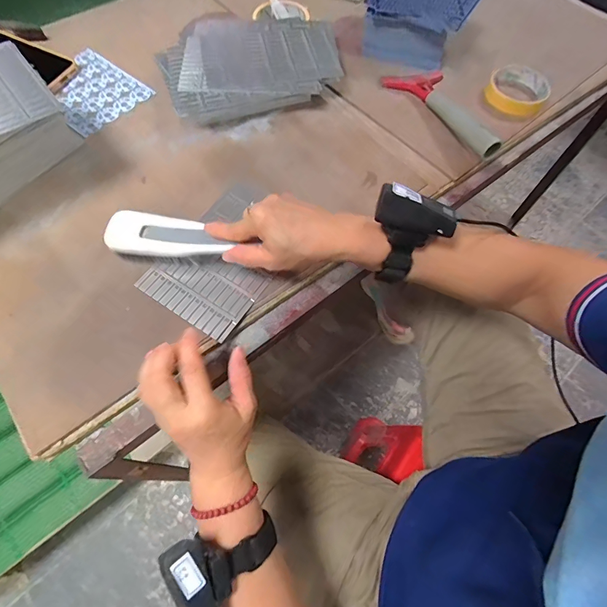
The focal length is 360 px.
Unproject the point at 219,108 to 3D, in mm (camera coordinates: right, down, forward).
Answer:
(-115, -265, 495)

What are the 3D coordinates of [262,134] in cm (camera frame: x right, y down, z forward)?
(-5.7, -23.4, 50.3)

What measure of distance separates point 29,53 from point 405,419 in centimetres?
116.3

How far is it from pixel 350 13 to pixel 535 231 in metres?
1.176

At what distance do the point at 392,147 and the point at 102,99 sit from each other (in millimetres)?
425

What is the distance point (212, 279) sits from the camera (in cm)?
40.7

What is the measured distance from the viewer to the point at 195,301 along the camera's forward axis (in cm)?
39.6

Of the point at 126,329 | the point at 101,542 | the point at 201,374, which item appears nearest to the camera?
the point at 201,374

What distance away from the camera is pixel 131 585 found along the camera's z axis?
0.919m

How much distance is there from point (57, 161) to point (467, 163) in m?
0.543

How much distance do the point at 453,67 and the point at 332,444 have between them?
0.932 metres

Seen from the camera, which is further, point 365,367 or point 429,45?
point 365,367

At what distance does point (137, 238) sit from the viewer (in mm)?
391

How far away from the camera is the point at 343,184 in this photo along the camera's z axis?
0.470 meters

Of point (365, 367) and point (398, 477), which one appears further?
point (365, 367)

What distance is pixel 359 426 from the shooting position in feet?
3.517

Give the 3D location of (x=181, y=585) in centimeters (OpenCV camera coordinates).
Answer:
(-9.4, 21.8, 28.1)

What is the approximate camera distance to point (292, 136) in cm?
50.2

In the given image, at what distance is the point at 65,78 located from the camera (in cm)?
53.4

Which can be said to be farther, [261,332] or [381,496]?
[381,496]

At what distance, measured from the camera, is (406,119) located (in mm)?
532

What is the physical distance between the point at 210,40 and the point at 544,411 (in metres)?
0.682

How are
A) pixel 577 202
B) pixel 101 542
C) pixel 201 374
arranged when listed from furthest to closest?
pixel 577 202 → pixel 101 542 → pixel 201 374
